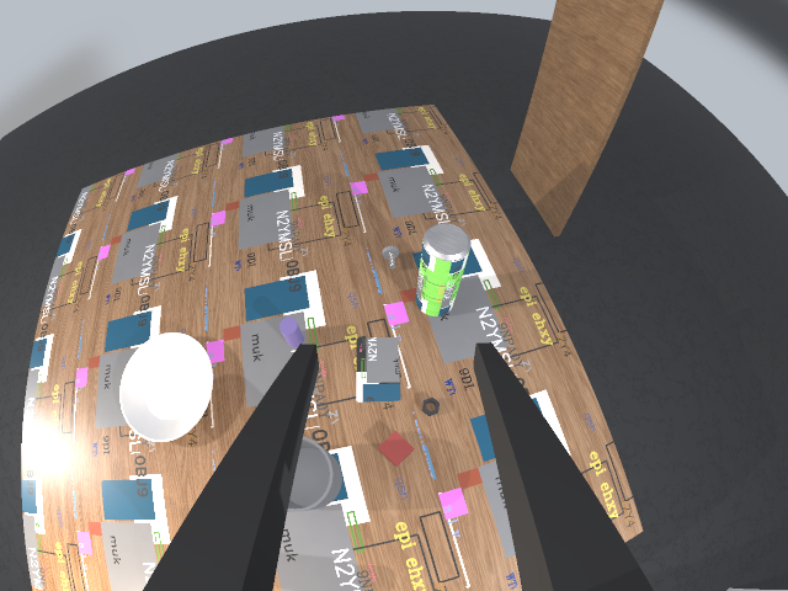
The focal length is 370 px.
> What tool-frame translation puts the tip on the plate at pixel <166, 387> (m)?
0.31 to the left, 0.21 down and 0.19 forward
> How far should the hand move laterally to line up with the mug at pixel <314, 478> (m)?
0.09 to the left
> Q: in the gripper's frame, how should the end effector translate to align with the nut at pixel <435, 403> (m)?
0.05 to the right and 0.21 down
